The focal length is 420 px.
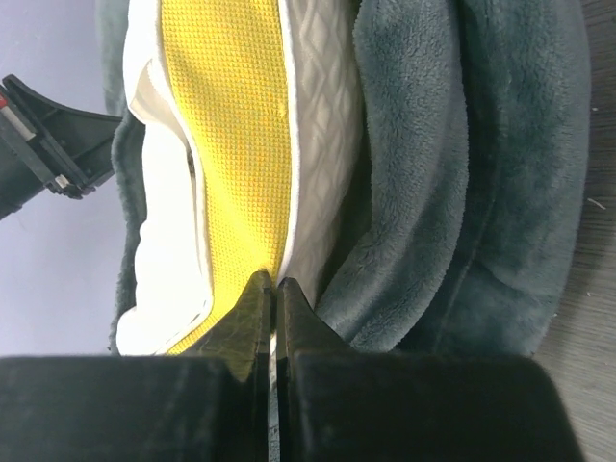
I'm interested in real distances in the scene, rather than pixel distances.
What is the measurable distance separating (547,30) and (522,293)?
12.8 centimetres

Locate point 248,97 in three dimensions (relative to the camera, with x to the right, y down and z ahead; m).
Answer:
(-0.019, -0.043, 0.134)

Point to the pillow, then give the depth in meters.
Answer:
[319,115], 0.148 meters

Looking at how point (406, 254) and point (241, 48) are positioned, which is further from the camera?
point (406, 254)

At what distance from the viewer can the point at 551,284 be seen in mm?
222

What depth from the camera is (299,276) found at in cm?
15.4

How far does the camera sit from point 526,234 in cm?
21.6

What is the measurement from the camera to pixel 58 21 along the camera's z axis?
65.4 centimetres

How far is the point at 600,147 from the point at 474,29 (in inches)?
4.24

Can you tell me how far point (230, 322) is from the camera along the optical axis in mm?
96

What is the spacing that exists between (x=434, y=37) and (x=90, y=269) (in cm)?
73.1

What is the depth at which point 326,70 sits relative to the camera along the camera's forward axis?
148 mm

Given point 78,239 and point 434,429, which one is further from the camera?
point 78,239

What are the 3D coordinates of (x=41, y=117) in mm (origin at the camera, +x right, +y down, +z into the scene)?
(-210, -89, 315)

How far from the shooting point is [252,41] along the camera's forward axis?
0.427 feet

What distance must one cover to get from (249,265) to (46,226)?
67.6 centimetres

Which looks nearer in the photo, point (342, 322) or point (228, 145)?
point (228, 145)

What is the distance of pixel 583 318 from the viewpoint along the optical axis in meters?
0.25
